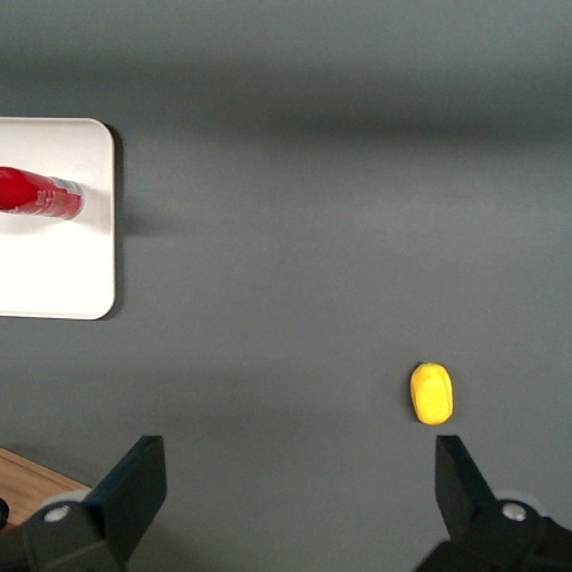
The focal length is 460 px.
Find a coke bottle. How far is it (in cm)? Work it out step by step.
Position in the image: (14, 190)
Edges: (6, 212), (13, 169)
Apparent span = sqrt((13 - 6)**2 + (212 - 169)**2) = 44 px
True span ~ 4.7 cm
Distance = focal length * true span / apparent span = 460 * 4.7 / 44 = 49.1 cm
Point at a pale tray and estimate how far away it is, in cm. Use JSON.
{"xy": [19, 275], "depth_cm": 62.1}
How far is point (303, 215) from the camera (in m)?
0.60
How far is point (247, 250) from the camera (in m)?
0.61
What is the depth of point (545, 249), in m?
0.59
